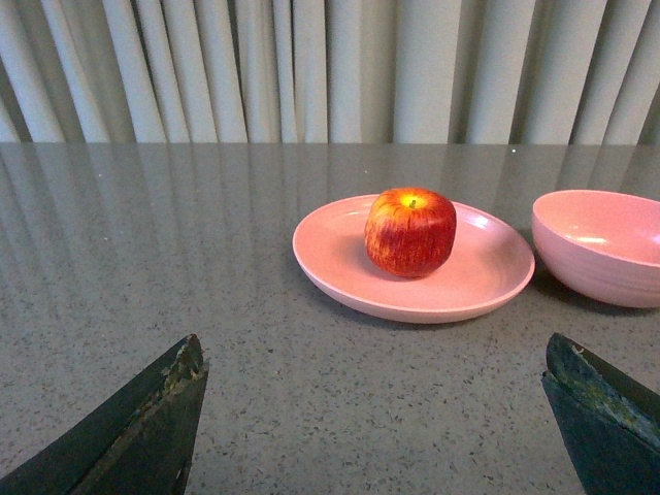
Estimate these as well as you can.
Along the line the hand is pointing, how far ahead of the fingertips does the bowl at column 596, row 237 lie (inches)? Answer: 9.9 in.
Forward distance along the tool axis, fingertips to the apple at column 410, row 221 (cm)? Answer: 18.9 cm.
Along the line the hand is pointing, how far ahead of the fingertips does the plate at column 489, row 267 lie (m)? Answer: 0.215 m.
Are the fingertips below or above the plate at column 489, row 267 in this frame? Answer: Below.
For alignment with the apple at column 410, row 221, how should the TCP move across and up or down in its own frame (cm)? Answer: 4.9 cm to the right, then 5.8 cm down.
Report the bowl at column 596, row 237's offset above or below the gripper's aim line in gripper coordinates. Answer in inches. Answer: 4.1 in down.
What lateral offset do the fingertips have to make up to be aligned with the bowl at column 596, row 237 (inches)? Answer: 9.2 in to the right.
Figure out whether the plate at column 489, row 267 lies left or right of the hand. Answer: Right.
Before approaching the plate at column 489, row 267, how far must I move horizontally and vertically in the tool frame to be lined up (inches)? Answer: 4.9 in to the right, then 4.5 in down.
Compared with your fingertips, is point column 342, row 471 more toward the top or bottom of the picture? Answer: Bottom.
